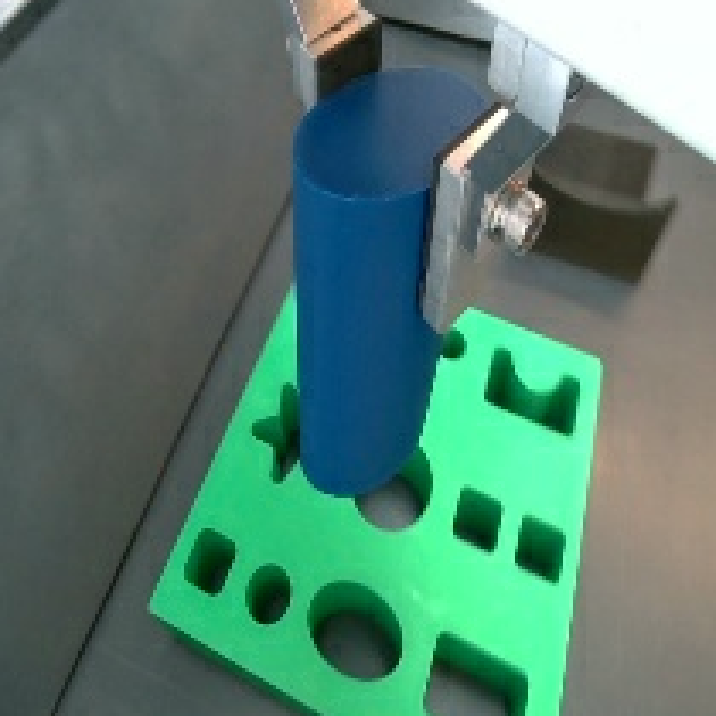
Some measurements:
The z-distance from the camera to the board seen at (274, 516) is 33.4 centimetres.
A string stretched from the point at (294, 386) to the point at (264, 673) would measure 14.1 centimetres.
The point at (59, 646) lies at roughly 33.5 centimetres from the camera.
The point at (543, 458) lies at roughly 34.9 centimetres from the camera.
